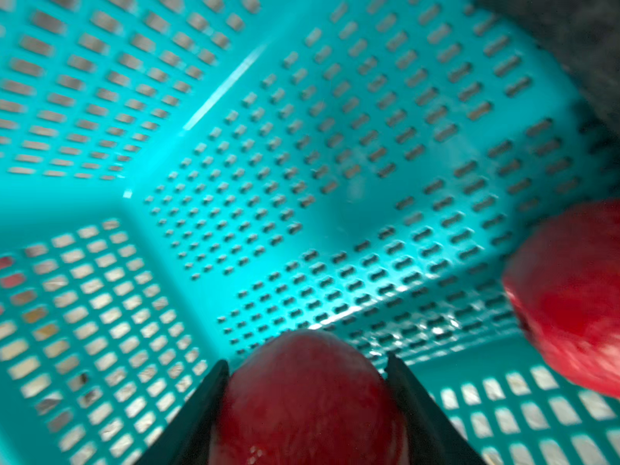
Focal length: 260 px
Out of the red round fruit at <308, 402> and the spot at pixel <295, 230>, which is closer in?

red round fruit at <308, 402>

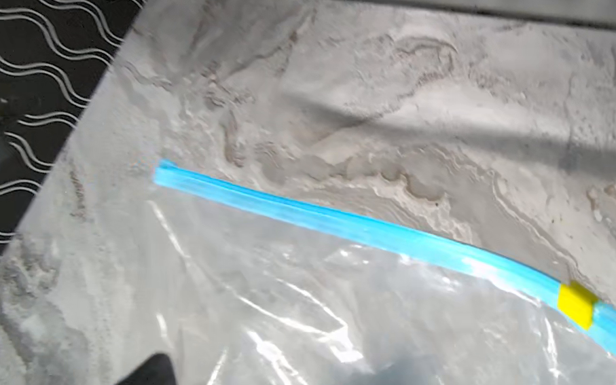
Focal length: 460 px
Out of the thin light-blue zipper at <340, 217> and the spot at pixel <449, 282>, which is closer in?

spot at pixel <449, 282>

